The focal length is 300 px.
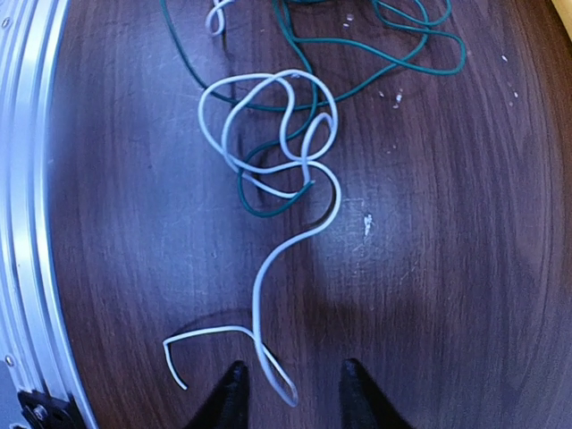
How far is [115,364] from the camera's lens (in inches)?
5.64

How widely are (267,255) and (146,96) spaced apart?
102 millimetres

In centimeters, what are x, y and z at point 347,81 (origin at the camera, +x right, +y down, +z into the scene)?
(2.7, -6.1, 13.1)

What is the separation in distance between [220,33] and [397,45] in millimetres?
90

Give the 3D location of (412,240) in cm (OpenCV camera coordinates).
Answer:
(5.6, 1.3, 13.1)

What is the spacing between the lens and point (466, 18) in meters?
0.126

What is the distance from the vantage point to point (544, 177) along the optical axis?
4.93 inches

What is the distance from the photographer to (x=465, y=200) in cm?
12.9

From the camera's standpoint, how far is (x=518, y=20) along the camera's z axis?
0.123 m

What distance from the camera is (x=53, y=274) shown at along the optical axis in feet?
0.474

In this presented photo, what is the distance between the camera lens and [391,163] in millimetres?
131

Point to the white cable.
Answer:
(256, 303)

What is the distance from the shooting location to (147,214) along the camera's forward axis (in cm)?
13.9

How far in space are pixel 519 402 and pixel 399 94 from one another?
0.202 metres

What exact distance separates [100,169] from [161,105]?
0.048m
